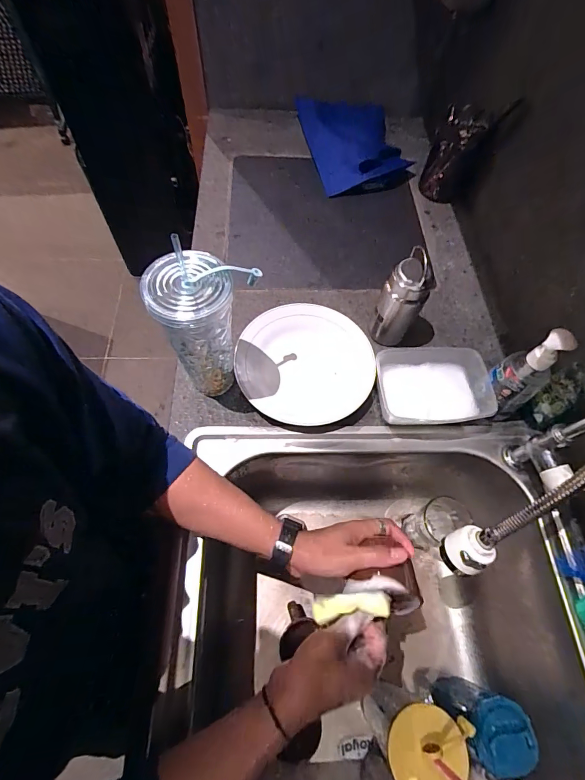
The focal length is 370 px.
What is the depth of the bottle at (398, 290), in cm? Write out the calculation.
Edges: (426, 252), (375, 342)
Physical size: about 17.4 cm
Size in the image = sqrt((426 - 375)^2 + (342 - 252)^2) = 103 px
Distance = focal length * physical size / size in the image = 370 * 17.4 / 103 = 62.5 cm
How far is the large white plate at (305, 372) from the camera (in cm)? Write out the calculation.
Edges: (234, 364), (376, 364)
Physical size: about 23.9 cm
Size in the image = 376 - 234 = 142 px
Distance = focal length * physical size / size in the image = 370 * 23.9 / 142 = 62.3 cm
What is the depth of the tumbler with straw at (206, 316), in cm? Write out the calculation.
Edges: (259, 269), (206, 396)
Physical size: about 19.6 cm
Size in the image = sqrt((259 - 206)^2 + (396 - 269)^2) = 138 px
Distance = focal length * physical size / size in the image = 370 * 19.6 / 138 = 52.6 cm
